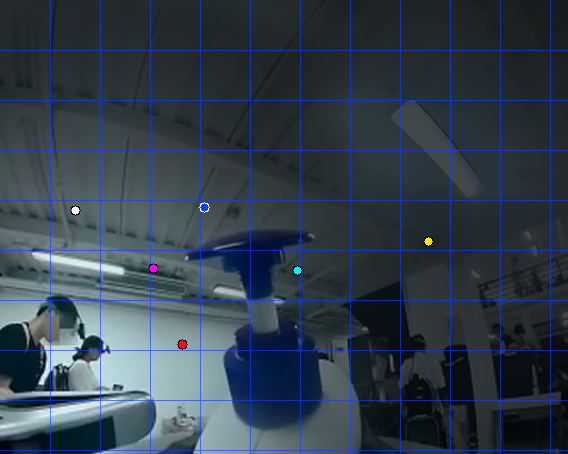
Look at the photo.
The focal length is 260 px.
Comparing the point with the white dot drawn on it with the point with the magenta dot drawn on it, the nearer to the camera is the point with the white dot drawn on it.
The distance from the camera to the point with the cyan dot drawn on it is 3.78 m.
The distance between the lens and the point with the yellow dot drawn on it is 3.17 m.
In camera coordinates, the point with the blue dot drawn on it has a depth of 2.58 m.
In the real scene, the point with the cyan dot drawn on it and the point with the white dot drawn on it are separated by 2.94 m, point to point.
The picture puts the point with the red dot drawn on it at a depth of 3.81 m.
